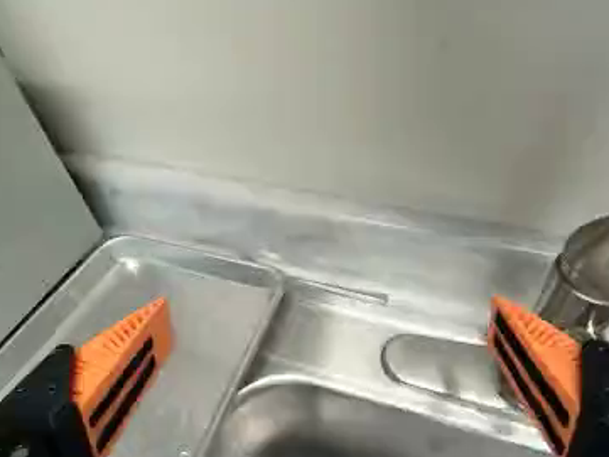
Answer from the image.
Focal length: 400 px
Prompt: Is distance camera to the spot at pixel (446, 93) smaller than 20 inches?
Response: Yes.

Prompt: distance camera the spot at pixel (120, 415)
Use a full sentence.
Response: The range from the camera to the spot at pixel (120, 415) is 5.8 inches.

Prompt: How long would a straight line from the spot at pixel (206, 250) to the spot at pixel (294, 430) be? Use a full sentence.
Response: The distance of the spot at pixel (206, 250) from the spot at pixel (294, 430) is about 8.8 inches.

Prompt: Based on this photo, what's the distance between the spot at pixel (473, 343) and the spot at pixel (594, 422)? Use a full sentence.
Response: The real-world distance between the spot at pixel (473, 343) and the spot at pixel (594, 422) is approximately 11.9 inches.

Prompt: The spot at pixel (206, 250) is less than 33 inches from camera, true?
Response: Yes.

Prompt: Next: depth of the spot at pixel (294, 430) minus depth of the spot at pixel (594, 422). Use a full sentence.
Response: The depth offset of the spot at pixel (294, 430) relative to the spot at pixel (594, 422) is 12.7 inches.

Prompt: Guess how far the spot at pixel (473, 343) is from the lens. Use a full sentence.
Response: Relative to the camera, the spot at pixel (473, 343) sits at a depth of 15.3 inches.

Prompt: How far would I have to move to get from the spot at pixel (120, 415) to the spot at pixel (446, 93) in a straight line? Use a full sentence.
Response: The vector from the spot at pixel (120, 415) to the spot at pixel (446, 93) has a length of 11.6 inches.

